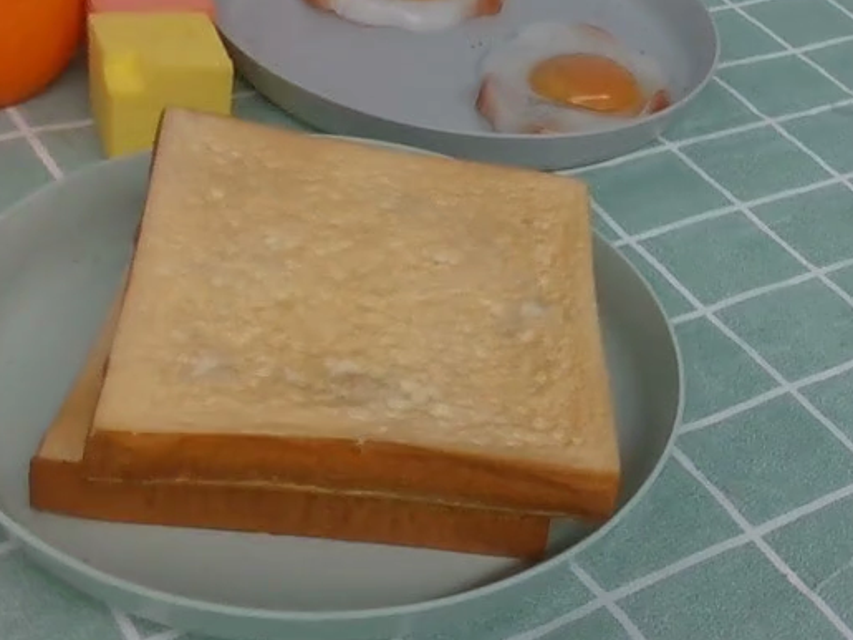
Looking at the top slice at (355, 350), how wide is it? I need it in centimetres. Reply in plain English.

The breadth of the top slice at (355, 350) is about 11.4 cm.

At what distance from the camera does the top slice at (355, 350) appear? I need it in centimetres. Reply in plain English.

The top slice at (355, 350) lies at roughly 35.1 cm from the camera.

